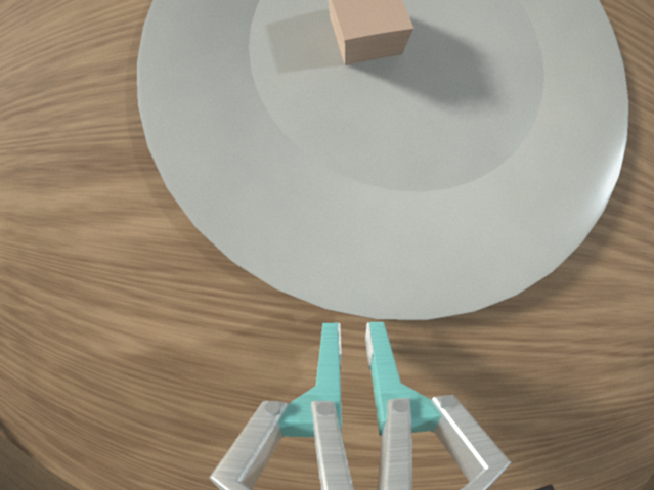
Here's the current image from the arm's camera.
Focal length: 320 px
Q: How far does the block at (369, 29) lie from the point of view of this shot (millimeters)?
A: 91 mm
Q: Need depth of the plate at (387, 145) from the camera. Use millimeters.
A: 121 mm
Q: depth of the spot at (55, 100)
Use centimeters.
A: 12.8 cm
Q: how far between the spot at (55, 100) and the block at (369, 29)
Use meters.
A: 0.181 m
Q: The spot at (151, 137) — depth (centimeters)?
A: 11.4 cm
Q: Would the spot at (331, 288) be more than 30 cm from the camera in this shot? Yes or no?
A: no
